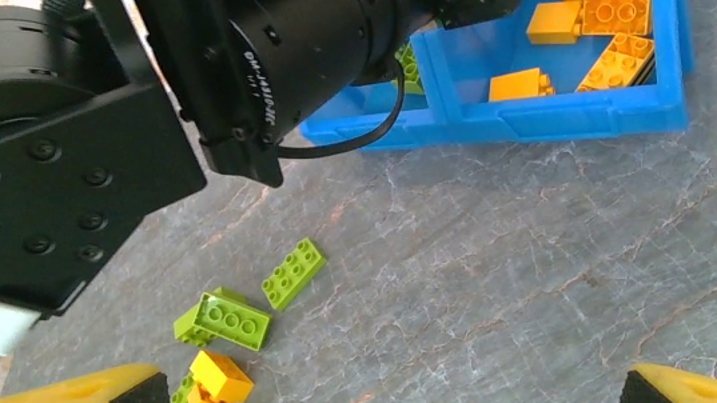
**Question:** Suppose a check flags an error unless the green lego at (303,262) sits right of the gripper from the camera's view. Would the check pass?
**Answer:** No

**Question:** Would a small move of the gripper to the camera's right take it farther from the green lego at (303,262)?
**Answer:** Yes

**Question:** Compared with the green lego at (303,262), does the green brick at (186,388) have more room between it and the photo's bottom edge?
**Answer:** No

